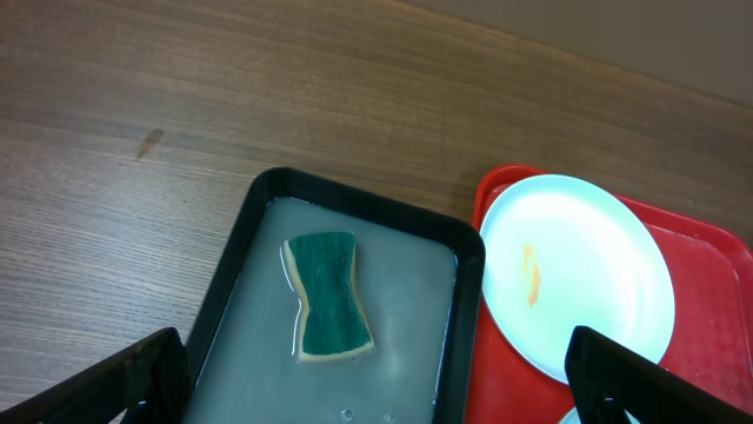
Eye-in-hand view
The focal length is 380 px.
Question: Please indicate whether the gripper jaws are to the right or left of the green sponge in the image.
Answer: right

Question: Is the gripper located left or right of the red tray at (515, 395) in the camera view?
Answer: left

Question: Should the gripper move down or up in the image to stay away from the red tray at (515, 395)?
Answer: up

